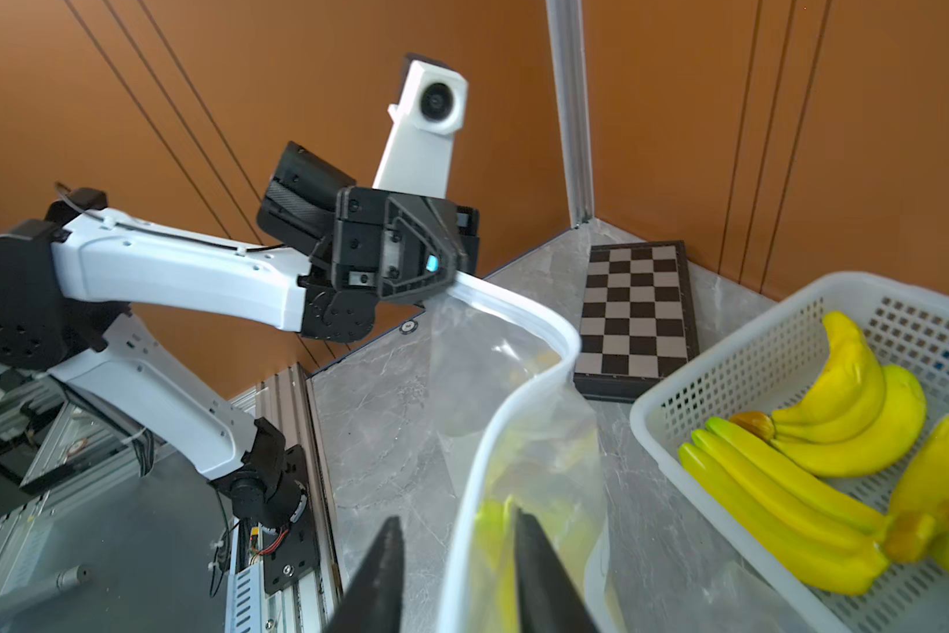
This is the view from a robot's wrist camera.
Input: How much left-right adjustment before the fingers are lined up with the white basket at [699, 371] in centimeters? Leave out the unit. Use signs: + is right.
Output: +26.3
Input: find the forward offset of the white basket at [699, 371] from the fingertips along the tool axis
In centimeters, please. Leave out the unit.
Output: 30.0
